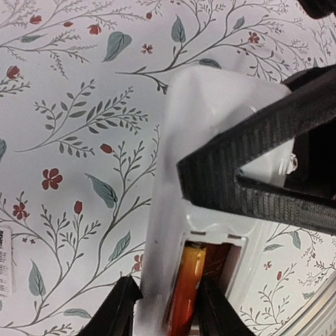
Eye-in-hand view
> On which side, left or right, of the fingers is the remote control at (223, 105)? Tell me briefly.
The remote control at (223, 105) lies to the gripper's right.
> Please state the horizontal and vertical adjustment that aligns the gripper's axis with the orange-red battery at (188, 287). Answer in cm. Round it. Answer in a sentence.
In the plane normal to the approach direction, the tool must move to align with the orange-red battery at (188, 287) by 1 centimeter right and 1 centimeter up.
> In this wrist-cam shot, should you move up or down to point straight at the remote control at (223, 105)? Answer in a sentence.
As shown by the wrist cam, the gripper reaches the remote control at (223, 105) in aim by moving up.
